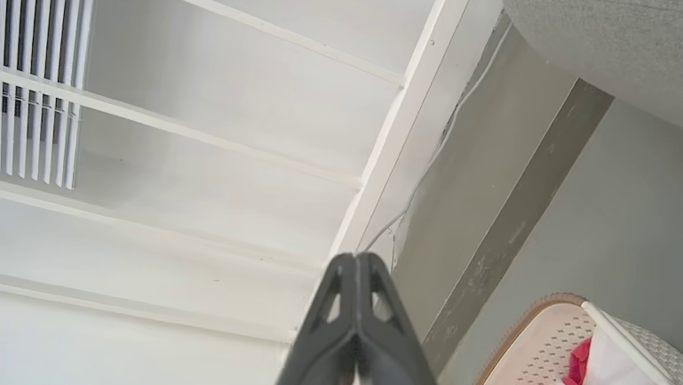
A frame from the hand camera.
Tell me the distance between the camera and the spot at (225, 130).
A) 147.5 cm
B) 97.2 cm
B

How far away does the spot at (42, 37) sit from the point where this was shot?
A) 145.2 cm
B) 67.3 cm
B

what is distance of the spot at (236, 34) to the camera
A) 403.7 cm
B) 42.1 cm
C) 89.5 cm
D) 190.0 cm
C

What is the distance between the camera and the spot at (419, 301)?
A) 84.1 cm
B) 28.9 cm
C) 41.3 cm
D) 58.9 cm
A

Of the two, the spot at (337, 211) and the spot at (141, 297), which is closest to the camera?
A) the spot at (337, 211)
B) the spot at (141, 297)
B

